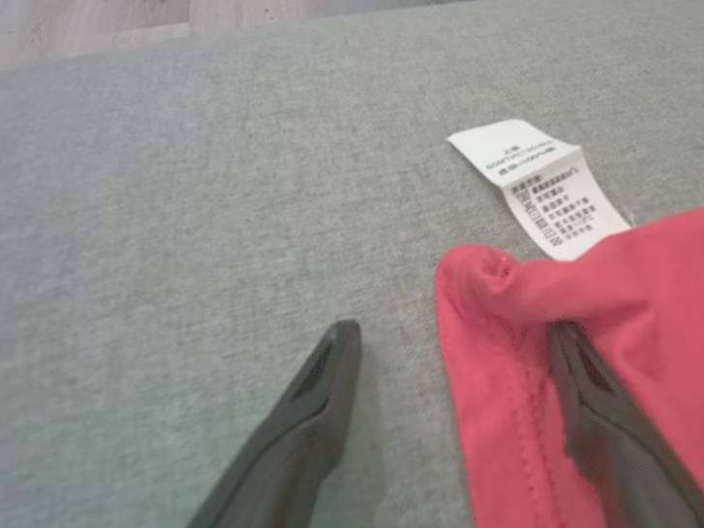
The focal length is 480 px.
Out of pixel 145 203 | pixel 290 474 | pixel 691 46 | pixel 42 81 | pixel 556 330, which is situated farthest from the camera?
pixel 42 81

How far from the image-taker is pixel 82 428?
10.7 cm

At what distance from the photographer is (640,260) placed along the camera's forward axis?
10.5 centimetres

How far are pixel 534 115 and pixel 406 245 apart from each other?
0.068 m

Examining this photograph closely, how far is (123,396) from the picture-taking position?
10.9 cm

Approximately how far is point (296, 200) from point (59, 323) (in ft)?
0.206

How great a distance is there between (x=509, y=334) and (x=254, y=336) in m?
0.057

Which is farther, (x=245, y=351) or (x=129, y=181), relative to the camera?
(x=129, y=181)

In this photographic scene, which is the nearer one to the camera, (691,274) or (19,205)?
(691,274)

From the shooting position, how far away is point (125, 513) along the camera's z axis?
0.094 meters

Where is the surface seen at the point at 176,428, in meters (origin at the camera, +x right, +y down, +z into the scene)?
(-0.035, 0.034, 0.103)

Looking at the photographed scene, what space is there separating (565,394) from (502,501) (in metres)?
0.023

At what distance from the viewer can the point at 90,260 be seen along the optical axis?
136 mm

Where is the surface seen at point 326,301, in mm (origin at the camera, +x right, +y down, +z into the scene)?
(-6, 9, 116)

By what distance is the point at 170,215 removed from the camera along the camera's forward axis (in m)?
0.141

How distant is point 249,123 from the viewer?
0.164 meters

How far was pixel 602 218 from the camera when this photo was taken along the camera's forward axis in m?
0.118

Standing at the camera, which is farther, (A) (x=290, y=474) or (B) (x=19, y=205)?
(B) (x=19, y=205)

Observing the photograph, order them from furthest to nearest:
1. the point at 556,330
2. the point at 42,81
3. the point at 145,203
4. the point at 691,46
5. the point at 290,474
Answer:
the point at 42,81 → the point at 691,46 → the point at 145,203 → the point at 556,330 → the point at 290,474

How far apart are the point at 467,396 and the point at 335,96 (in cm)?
11.6

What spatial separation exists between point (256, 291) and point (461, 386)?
2.15 inches

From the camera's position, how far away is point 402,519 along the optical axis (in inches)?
3.33

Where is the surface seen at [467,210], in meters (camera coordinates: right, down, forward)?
(0.031, -0.015, 0.127)
